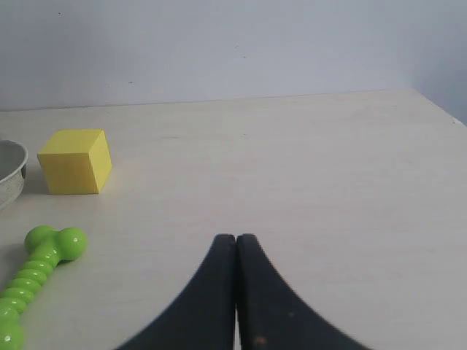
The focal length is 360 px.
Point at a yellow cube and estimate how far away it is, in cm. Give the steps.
Location: (75, 162)
Edges: (73, 130), (75, 193)
Size in pixels = sqrt((75 - 73)**2 + (193 - 130)**2) = 63 px
Real size ~ 7.9 cm
Depth = focal length * real size / size in pixels = 360 * 7.9 / 63 = 45.1 cm
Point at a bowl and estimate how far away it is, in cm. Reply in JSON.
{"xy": [13, 153], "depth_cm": 43.7}
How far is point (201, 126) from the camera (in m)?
0.585
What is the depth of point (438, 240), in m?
0.356
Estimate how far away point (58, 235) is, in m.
0.328
